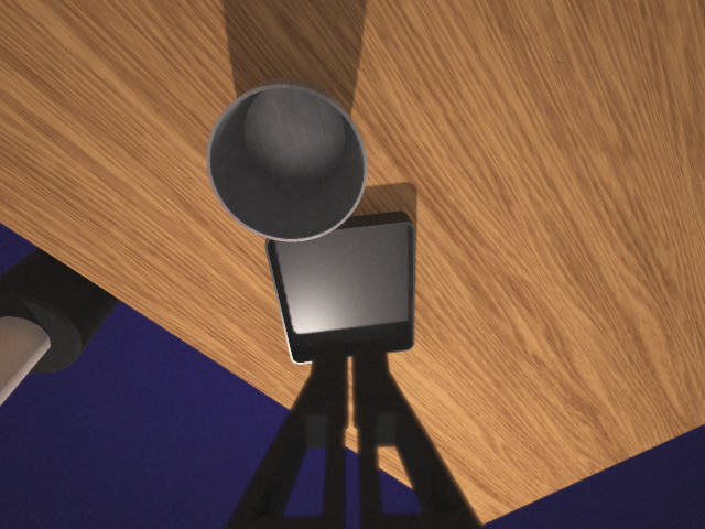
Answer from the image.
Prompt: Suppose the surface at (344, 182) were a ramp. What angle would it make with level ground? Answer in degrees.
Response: 87°

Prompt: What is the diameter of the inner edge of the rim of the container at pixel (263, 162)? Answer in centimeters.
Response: 7.8 cm

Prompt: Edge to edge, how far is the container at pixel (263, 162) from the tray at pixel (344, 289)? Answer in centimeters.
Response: 2.9 cm

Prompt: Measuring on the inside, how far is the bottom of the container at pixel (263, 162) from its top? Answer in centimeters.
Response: 8.1 cm

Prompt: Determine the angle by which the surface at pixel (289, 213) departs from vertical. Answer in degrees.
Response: 2°

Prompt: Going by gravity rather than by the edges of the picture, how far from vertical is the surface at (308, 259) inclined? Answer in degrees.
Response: 90°

